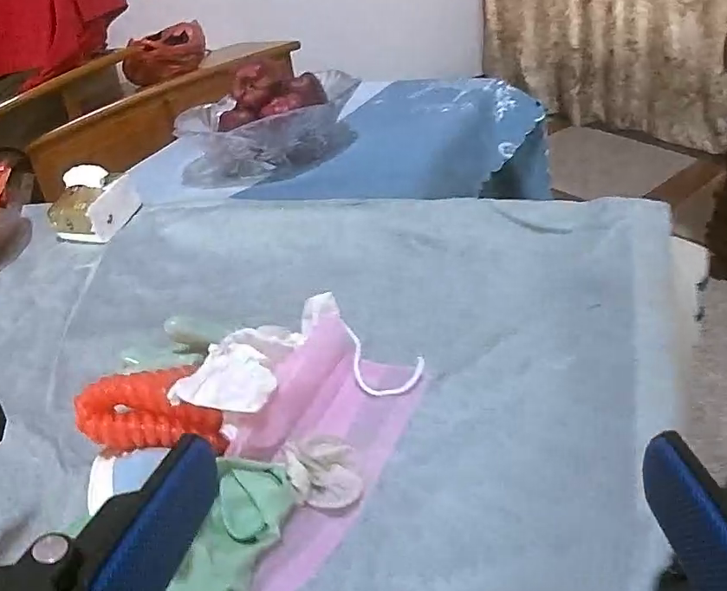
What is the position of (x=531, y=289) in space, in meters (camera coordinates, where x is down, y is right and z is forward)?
(-0.004, 0.118, 0.360)

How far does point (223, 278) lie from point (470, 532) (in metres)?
0.327

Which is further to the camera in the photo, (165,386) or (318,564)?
(165,386)

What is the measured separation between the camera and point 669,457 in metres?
0.089

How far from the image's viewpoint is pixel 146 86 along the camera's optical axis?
1331 mm

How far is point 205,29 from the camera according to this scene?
64.23 inches

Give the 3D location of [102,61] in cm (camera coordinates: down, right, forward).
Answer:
(-59.5, -69.3, 116.1)

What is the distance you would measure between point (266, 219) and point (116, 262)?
18.6cm

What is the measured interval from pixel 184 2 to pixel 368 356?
1699mm

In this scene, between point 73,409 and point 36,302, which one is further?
point 36,302

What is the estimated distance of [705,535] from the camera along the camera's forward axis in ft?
0.232

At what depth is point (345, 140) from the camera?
0.746 meters

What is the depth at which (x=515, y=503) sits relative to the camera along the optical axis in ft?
0.769

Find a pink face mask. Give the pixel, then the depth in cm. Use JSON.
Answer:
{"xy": [343, 412], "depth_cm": 30.8}

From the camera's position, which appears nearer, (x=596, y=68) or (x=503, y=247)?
(x=503, y=247)

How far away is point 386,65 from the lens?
210.1cm

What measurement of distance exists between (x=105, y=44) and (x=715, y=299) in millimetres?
1694

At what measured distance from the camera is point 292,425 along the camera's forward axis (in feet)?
0.950
